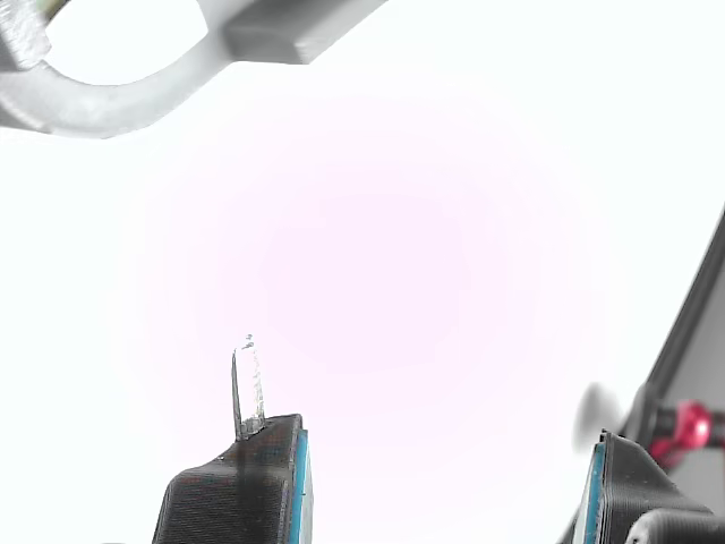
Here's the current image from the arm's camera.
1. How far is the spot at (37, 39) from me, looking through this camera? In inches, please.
3.8 in.
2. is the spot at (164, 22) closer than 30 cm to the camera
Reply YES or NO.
YES
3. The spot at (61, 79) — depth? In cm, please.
The spot at (61, 79) sits about 12.1 cm away.
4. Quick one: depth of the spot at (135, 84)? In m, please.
It's 0.134 m away.
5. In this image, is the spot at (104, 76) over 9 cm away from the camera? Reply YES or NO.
YES
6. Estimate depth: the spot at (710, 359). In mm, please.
Approximately 671 mm.
